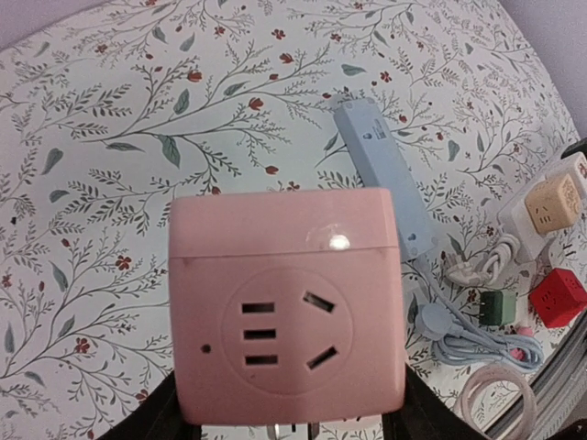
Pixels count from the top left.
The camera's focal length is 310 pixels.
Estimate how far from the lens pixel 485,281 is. 29.1cm
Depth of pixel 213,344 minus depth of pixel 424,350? -22.7cm
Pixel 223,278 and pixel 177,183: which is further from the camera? Pixel 177,183
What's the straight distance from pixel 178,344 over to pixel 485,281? 33.1cm
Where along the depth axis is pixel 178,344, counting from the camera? 6.7cm
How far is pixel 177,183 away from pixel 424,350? 30.4cm
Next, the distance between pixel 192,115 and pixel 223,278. 26.3cm
